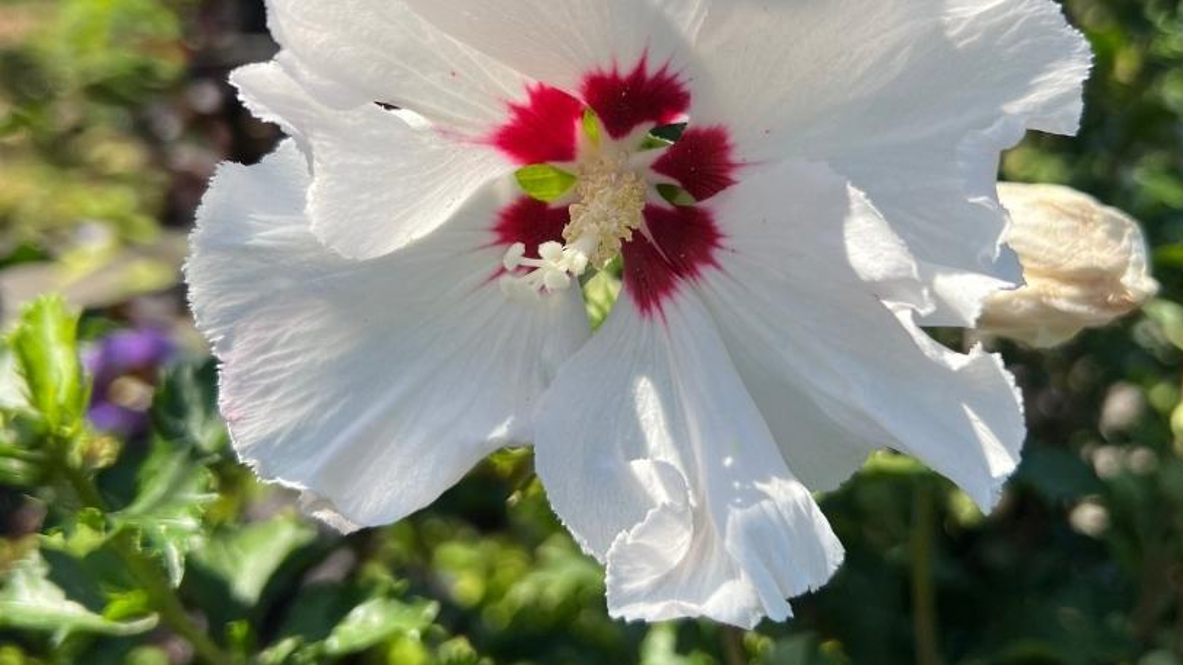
<question>width check, the red center of flower located at 667,172 vs 52 millimeters: is it wider</question>
<answer>Nope.</answer>
<question>width check, the dried bud husk located at 1067,266 vs 8 millimeters: is it wider</question>
<answer>Yep.</answer>
<question>Distance from the red center of flower located at 667,172 to the dried bud husk located at 1067,266? Tell me briefly.</question>
<answer>Best guess: 48 millimeters.</answer>
